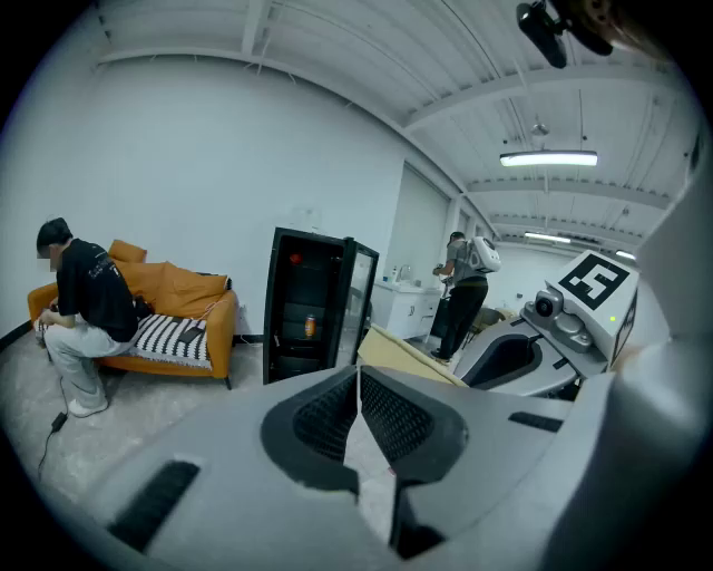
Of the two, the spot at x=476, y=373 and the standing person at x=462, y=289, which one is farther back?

The standing person at x=462, y=289.

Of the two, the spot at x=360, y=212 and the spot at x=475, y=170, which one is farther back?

The spot at x=475, y=170.

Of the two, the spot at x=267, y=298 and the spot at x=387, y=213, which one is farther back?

The spot at x=387, y=213.

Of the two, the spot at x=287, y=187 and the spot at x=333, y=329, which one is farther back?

The spot at x=287, y=187.

